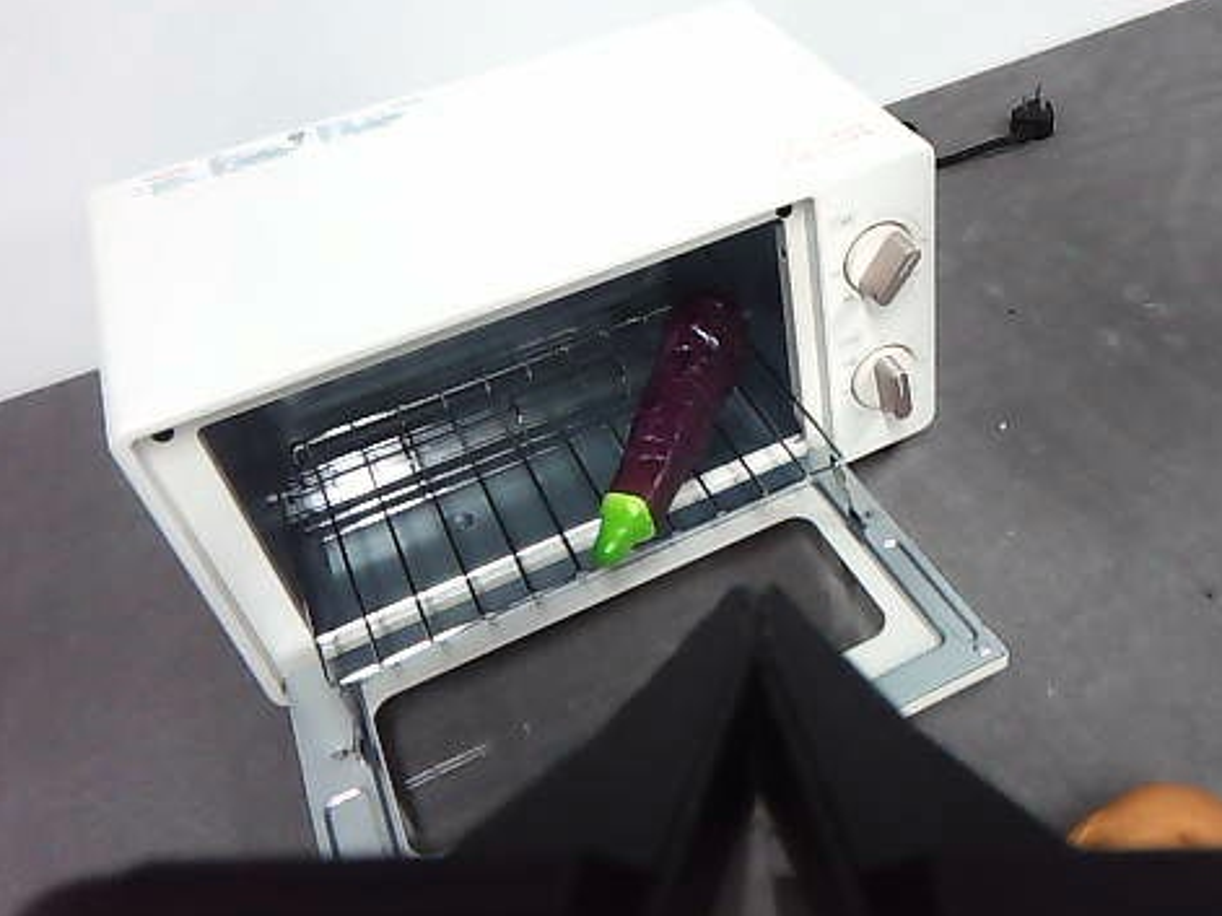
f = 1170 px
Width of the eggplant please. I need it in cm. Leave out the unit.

3.5

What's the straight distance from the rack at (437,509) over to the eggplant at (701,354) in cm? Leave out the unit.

17.9

